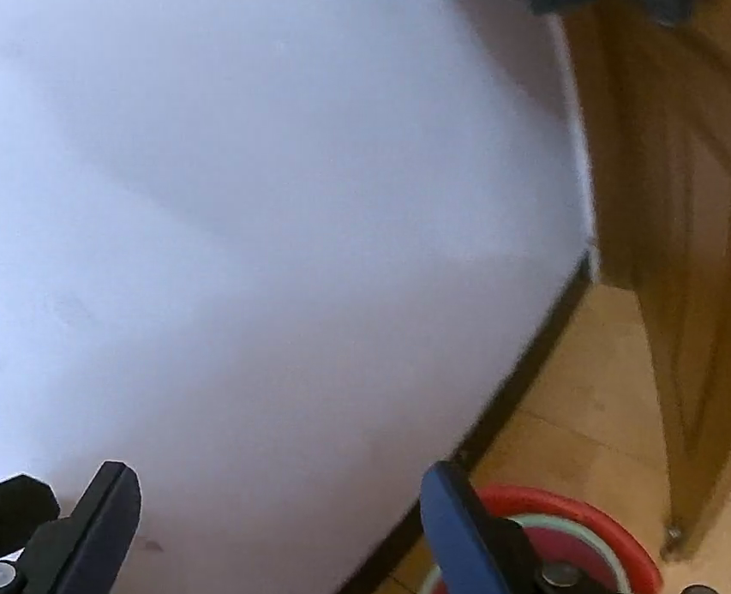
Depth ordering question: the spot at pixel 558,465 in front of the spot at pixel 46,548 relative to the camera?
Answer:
nope
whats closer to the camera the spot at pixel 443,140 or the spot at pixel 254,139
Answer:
the spot at pixel 254,139
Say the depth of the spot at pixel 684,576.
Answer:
roughly 78.8 cm
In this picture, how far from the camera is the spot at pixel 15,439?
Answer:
roughly 43.3 cm
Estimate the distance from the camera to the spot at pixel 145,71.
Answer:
roughly 46.0 cm
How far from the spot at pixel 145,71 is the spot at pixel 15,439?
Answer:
roughly 39.8 cm
